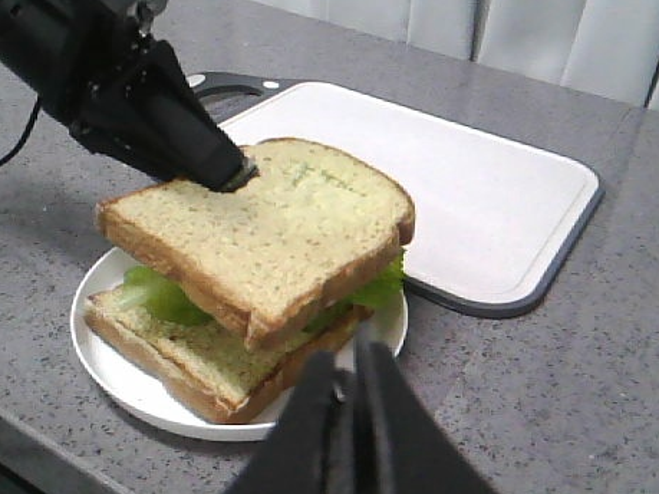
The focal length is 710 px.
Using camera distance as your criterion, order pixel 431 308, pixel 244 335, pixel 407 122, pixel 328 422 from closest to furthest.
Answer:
pixel 328 422, pixel 244 335, pixel 431 308, pixel 407 122

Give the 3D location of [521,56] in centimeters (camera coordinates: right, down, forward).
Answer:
(21.6, -21.3, 78.2)

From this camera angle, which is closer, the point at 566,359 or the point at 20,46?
the point at 20,46

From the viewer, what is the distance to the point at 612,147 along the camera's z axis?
0.65 metres

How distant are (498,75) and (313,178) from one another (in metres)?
0.46

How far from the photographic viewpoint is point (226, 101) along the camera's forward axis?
26.00 inches

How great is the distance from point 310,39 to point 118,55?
51.6 centimetres

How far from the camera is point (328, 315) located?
382mm

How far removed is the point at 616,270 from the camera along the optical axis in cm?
48.7

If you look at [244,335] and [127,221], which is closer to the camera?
[244,335]

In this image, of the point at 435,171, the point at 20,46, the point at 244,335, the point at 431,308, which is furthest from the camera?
the point at 435,171

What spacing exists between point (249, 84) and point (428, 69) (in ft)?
0.70

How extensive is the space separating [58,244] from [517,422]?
0.30 meters

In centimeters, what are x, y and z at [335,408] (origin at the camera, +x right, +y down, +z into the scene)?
(0.1, 2.1, 9.4)

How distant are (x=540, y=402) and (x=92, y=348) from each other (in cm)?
23.8

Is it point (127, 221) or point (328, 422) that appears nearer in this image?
point (328, 422)

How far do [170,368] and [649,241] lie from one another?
14.20 inches

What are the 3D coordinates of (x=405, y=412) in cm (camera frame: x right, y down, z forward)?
(1.0, 2.1, 9.1)

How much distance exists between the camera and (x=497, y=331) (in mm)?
426

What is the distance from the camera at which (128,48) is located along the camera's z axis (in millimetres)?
336

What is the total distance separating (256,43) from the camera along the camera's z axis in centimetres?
79.7

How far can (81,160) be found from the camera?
1.813 feet

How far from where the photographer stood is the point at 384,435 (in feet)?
0.28
